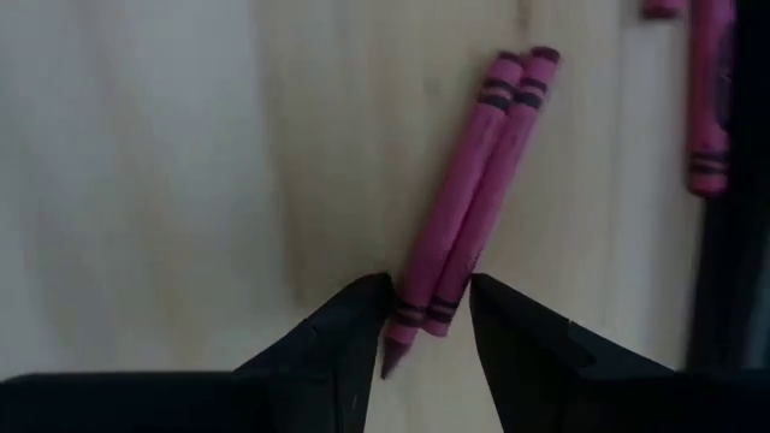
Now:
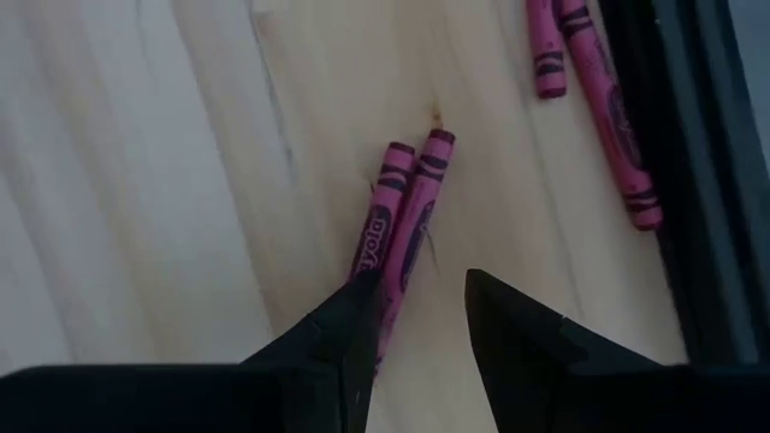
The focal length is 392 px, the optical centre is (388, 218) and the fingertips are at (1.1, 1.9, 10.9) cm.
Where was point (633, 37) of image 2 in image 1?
out of view
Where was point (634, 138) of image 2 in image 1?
[729, 90]
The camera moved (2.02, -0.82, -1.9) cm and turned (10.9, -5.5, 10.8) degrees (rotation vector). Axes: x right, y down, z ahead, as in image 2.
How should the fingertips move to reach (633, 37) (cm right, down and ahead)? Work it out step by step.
In image 1: out of view, so can't triangulate
Depth by eye ≈ 12.2 cm
Right of the camera = (x - centre x) × depth / focal length = (633 - 388) × 12.2 / 392 = 7.6 cm
Down from the camera = (y - centre y) × depth / focal length = (37 - 218) × 12.2 / 392 = -5.6 cm
From the fingertips = (right, down, depth) - fingertips = (7.6, -5.6, 12.2) - (1.1, 1.9, 10.9) = (6.5, -7.5, 1.3) cm
Is that point where the fingertips would close? no
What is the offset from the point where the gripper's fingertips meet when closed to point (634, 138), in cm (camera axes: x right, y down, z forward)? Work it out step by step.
In image 1: (729, 90)
Lens distortion: small
Corrected for the turn = (729, 90) rotated by (-10.9, 5.5, -10.8) degrees = (752, 95)
Parallax in x = 752 - 634 = 118 px
Pixels from centre = 752 - 388 = 364 px
Depth = (focal length × move right - pixels from centre × move ahead) / parallax = (392 × 2.02 - 364 × (-1.9)) / 118 = (791.84 - (-691.6)) / 118 = 1483.44 / 118 = 12.6 cm
Right of the camera ≈ 8.1 cm
Down from the camera ≈ -2.6 cm
From the fingertips = (right, down, depth) - fingertips = (8.1, -2.6, 12.6) - (1.1, 1.9, 10.9) = (7.0, -4.5, 1.7) cm
Is that point where the fingertips would close? no
